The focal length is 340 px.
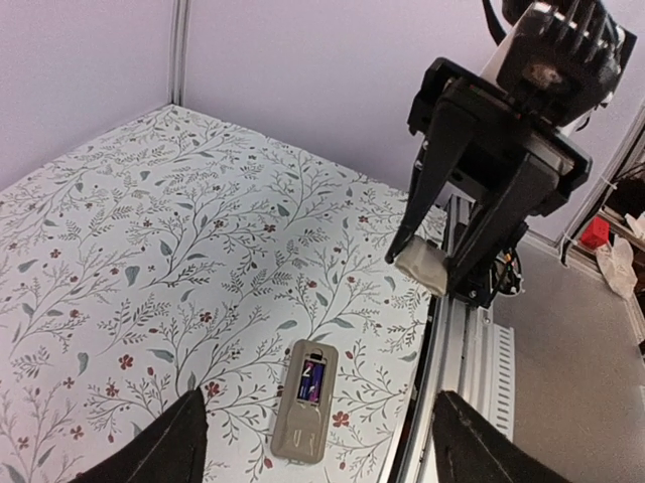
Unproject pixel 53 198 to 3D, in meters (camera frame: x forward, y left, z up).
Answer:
(0.440, 0.430, 0.062)

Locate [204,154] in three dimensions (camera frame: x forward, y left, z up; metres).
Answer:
(0.620, 0.221, 0.158)

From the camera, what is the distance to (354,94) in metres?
0.664

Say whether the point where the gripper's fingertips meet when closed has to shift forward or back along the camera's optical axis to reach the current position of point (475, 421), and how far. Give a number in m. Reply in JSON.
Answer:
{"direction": "back", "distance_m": 0.022}

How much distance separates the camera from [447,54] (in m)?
0.550

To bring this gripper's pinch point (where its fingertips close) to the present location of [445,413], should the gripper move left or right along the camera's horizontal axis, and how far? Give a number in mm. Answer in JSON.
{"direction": "right", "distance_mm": 36}

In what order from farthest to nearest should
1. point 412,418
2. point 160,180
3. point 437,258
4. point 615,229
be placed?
point 615,229
point 160,180
point 412,418
point 437,258

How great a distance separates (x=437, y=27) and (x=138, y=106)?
677mm

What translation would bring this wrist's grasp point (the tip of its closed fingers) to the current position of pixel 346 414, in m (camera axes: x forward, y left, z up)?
(0.225, -0.027, -0.129)

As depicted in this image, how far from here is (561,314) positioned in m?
0.500

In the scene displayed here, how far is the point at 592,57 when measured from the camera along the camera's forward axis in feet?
0.221

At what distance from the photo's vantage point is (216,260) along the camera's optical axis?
43.5 cm

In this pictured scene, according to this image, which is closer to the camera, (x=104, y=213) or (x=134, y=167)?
(x=104, y=213)

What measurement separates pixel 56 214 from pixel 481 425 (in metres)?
0.567

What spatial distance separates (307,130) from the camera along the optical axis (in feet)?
2.451

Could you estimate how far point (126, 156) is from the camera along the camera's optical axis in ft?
1.853

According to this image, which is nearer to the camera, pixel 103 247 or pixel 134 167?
pixel 103 247

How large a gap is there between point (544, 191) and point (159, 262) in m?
0.418

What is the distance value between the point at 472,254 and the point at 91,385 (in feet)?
1.151

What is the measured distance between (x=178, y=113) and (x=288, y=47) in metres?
0.302

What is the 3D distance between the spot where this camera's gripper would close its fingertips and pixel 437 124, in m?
0.129

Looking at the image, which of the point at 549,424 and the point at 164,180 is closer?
the point at 549,424

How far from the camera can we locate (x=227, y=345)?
34.9 centimetres

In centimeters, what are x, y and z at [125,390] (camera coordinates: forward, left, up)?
(27.8, 19.1, -15.2)

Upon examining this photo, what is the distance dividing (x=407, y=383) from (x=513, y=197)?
0.948ft

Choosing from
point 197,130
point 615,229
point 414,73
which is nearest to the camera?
point 414,73

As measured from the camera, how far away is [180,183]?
0.538m
